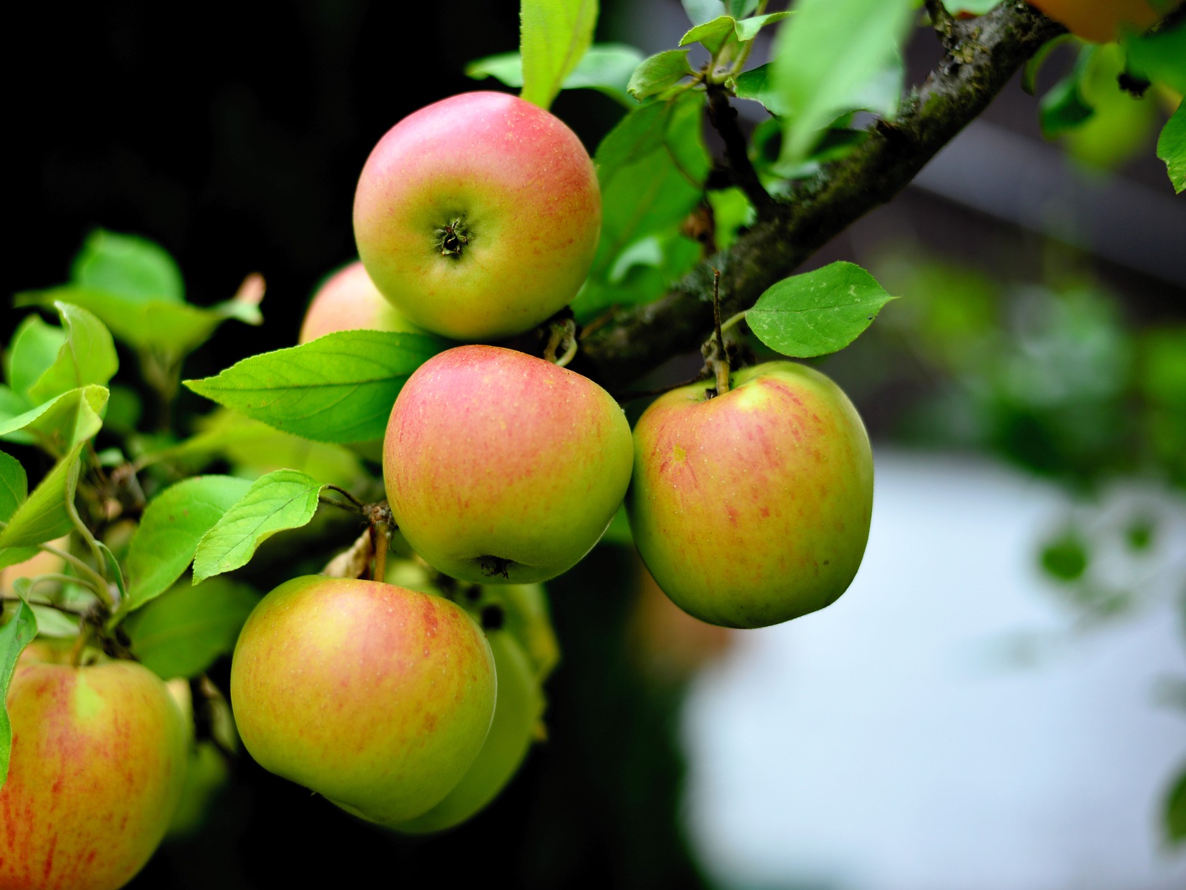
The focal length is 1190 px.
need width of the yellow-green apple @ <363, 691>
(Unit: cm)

6.9 cm

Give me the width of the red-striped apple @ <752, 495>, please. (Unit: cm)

7.2 cm

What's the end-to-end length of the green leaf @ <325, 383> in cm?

7.2 cm

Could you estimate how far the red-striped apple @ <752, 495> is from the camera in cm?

30.8 cm

